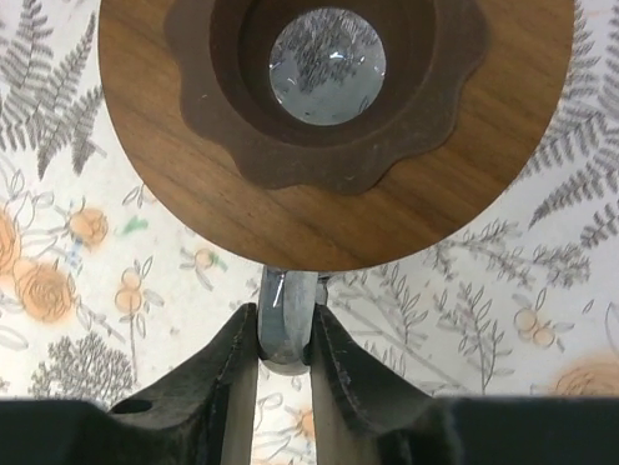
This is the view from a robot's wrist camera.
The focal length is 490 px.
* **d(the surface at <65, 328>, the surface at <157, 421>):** 8 inches
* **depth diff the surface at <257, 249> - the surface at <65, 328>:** -5 inches
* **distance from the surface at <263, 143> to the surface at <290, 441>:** 6 inches
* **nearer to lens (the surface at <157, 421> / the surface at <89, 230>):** The surface at <157, 421>
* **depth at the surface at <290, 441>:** 9 inches
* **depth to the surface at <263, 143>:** 4 inches
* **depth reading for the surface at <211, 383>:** 3 inches
